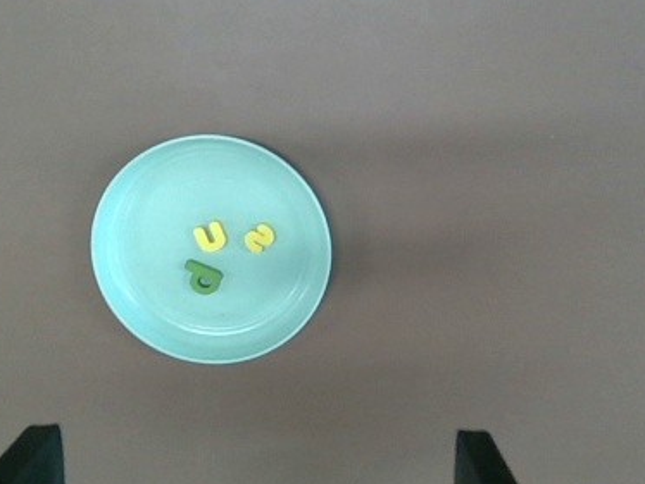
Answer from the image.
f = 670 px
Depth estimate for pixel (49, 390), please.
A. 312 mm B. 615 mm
B. 615 mm

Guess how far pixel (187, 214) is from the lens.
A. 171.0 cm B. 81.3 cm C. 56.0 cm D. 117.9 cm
C. 56.0 cm

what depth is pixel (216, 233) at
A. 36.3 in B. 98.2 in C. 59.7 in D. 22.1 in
D. 22.1 in

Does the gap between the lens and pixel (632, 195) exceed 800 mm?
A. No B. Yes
A. No

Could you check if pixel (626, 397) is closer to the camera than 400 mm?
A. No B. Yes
A. No

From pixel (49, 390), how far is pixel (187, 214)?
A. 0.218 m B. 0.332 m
A. 0.218 m

